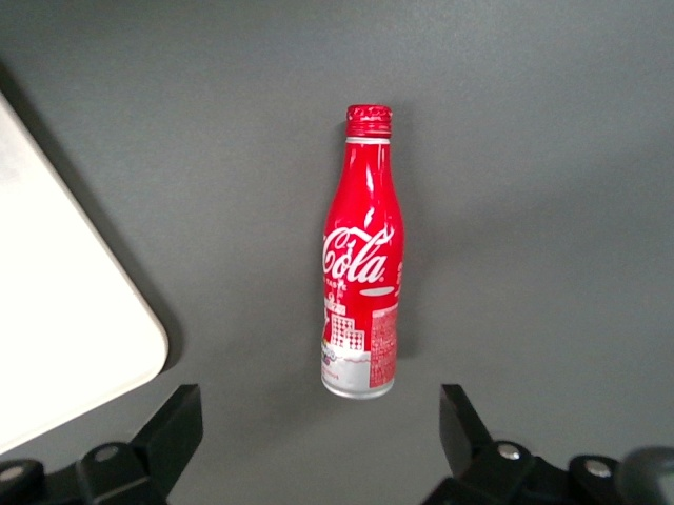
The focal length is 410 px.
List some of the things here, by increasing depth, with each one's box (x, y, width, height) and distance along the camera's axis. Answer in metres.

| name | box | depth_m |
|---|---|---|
| red Coca-Cola bottle | [321, 105, 82, 294] | 0.238 |
| white board | [0, 95, 167, 358] | 0.304 |

